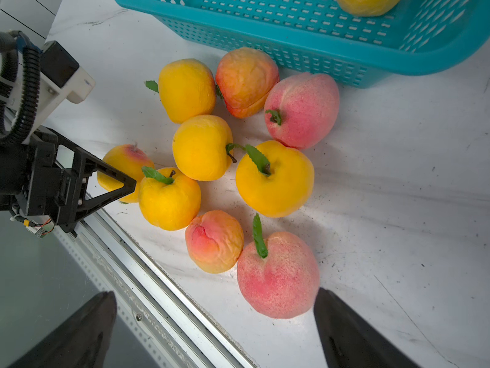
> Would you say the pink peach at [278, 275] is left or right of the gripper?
right
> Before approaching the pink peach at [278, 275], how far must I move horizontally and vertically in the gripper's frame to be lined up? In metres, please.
right 0.056 / down 0.062
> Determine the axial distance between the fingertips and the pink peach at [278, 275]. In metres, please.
0.070
